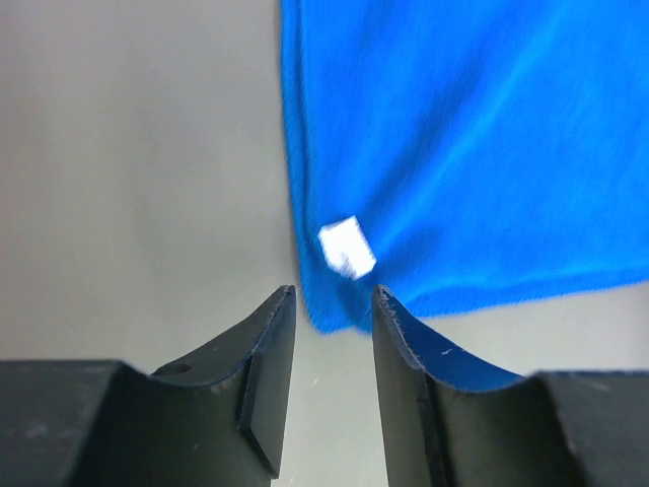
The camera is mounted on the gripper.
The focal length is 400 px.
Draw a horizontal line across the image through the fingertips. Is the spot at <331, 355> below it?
Yep.
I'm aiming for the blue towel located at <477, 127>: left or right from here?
Right!
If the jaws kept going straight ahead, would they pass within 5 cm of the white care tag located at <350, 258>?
Yep.
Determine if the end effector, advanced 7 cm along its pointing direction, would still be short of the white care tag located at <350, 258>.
Nope.
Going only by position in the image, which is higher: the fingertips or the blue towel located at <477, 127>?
In the image, the blue towel located at <477, 127> appears higher than the fingertips.
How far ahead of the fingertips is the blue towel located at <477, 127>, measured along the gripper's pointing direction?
The blue towel located at <477, 127> is 96 mm ahead.
